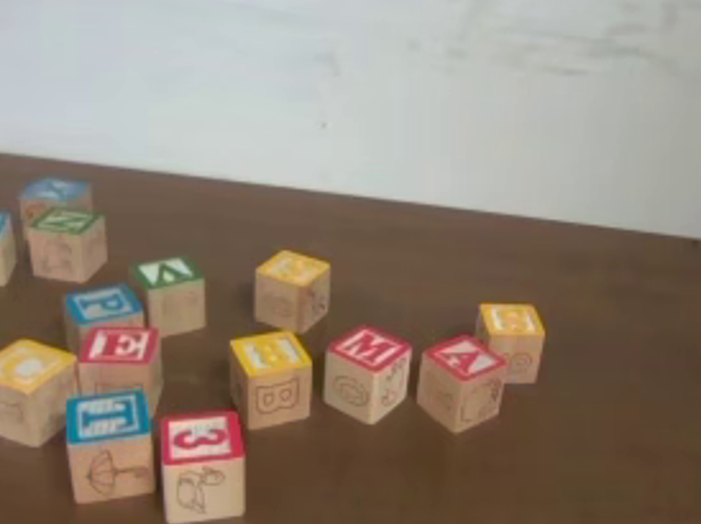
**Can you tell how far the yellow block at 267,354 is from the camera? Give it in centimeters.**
It's 38.2 cm away.

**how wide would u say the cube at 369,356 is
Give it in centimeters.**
The cube at 369,356: about 3.9 cm.

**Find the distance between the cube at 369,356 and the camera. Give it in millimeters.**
Estimated at 392 mm.

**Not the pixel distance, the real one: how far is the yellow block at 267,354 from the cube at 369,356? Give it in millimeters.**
Estimated: 47 mm.

